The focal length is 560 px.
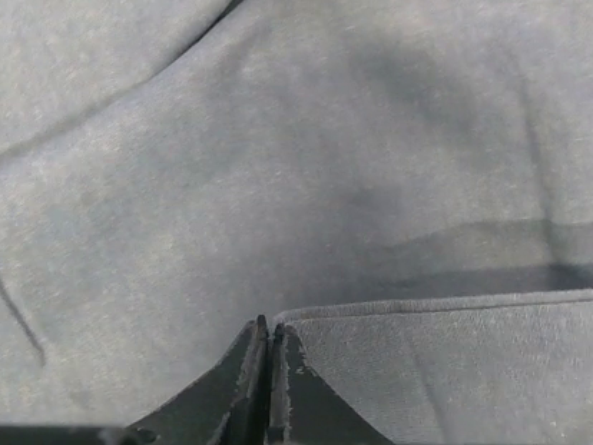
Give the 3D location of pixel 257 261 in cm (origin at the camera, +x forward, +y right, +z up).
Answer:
(17.1, -1.2, -1.2)

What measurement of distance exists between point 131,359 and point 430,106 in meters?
0.119

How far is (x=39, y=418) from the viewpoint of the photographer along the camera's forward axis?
0.167 metres

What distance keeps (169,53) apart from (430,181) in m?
0.084

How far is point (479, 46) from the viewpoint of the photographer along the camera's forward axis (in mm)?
168

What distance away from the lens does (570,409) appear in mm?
169

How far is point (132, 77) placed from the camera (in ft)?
0.526

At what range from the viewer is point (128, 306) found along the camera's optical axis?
0.168 metres

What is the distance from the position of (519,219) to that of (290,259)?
2.88 inches

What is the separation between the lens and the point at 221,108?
16.4 cm

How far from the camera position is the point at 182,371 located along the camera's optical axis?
0.565ft

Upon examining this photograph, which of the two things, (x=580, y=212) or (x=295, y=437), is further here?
(x=580, y=212)

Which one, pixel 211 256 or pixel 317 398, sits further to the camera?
pixel 211 256

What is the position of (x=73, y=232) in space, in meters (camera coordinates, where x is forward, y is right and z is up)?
(0.165, -0.066, -0.003)

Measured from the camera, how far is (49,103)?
0.159m

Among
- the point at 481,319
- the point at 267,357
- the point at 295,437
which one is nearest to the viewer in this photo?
the point at 295,437

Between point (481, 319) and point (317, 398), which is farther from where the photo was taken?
point (481, 319)

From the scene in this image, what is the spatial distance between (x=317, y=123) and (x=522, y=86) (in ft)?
0.206

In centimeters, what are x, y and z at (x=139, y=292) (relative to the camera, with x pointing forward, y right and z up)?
(16.8, -4.7, -2.1)

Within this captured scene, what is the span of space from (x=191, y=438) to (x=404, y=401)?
0.106 metres

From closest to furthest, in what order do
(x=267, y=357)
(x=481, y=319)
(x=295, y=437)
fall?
(x=295, y=437), (x=267, y=357), (x=481, y=319)

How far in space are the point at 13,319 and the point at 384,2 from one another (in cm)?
14.3

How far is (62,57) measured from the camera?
15.8 cm
